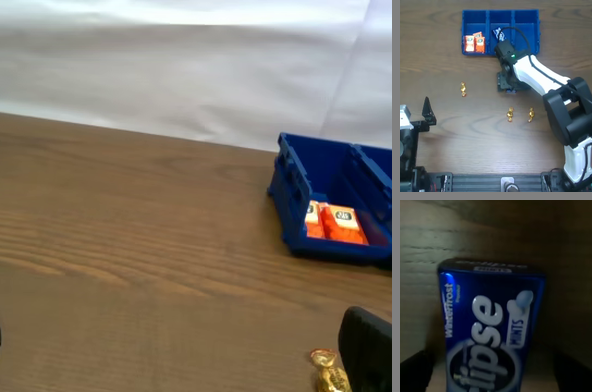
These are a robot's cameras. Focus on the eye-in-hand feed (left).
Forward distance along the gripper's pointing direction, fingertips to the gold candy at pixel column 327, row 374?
It's 10.8 cm.
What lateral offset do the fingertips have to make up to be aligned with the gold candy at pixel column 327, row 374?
That's 11.4 cm to the right.
